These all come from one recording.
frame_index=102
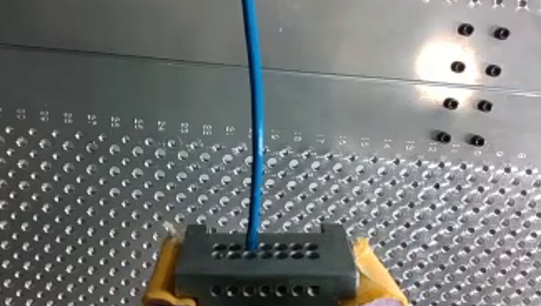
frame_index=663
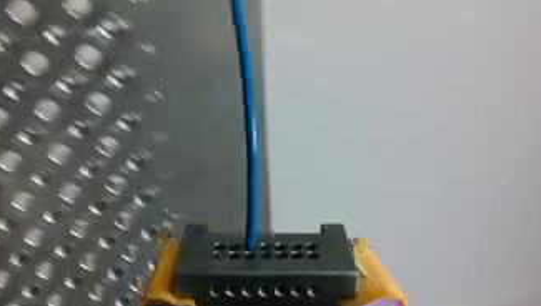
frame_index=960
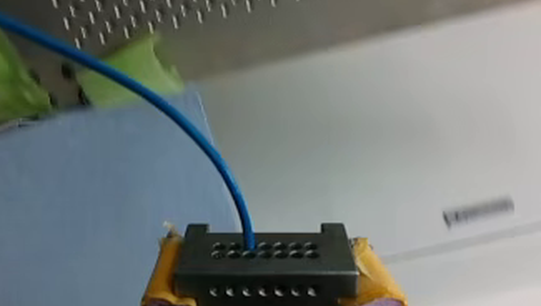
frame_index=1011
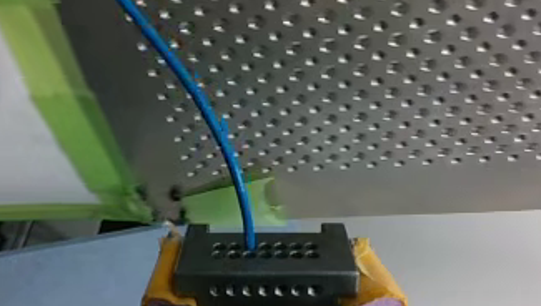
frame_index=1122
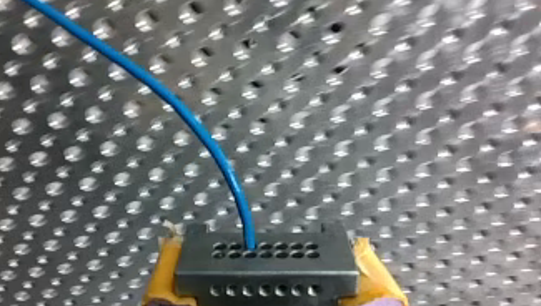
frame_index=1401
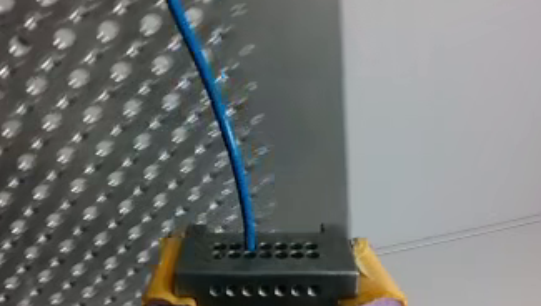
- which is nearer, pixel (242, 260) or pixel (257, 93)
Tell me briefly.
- It looks like pixel (242, 260) is nearer.
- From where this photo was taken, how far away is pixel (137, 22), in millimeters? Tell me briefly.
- Maybe 236 millimeters.
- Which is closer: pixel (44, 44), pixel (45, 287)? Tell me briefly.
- Pixel (44, 44) is closer.
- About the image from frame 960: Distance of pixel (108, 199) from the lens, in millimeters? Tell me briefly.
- It's 541 millimeters away.
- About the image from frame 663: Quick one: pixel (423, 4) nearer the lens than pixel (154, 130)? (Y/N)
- N
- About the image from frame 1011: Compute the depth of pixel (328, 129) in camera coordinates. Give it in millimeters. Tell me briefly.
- That's 356 millimeters.
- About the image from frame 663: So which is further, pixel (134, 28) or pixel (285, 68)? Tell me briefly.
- Looks like pixel (285, 68).
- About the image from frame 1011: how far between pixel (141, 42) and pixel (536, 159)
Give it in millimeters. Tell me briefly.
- Around 290 millimeters.
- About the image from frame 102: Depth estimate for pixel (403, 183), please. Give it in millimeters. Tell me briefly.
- 457 millimeters or so.
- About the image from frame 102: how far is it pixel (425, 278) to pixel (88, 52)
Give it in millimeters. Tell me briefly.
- The distance is about 369 millimeters.
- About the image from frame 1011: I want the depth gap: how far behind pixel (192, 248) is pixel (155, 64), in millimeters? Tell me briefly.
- Roughly 199 millimeters.
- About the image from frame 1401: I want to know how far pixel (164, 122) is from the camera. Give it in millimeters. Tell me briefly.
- I'd say 264 millimeters.
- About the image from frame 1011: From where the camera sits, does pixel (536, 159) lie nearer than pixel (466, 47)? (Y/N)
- N
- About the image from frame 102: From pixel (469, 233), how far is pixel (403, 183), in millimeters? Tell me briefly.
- Close to 83 millimeters.
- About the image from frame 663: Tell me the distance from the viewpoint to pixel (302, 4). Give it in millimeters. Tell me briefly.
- About 234 millimeters.
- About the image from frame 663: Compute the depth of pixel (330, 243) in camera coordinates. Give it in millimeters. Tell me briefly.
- Somewhere near 121 millimeters.
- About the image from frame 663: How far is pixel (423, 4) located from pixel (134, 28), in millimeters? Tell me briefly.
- My estimate is 158 millimeters.
